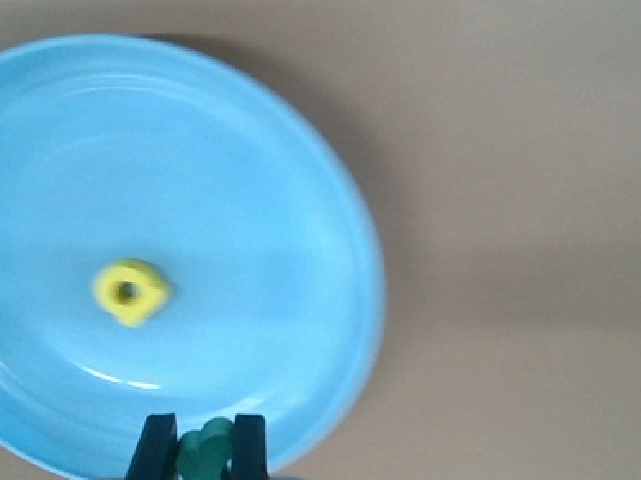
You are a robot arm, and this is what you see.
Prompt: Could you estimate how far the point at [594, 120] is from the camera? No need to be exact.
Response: 0.24 meters.

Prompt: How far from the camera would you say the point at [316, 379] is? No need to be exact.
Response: 0.27 meters.

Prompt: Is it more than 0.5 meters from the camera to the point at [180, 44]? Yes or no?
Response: No.

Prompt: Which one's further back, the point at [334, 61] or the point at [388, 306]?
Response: The point at [388, 306].

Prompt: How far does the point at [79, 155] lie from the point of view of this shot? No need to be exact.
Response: 0.24 meters.

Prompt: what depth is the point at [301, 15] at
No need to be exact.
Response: 0.22 meters.

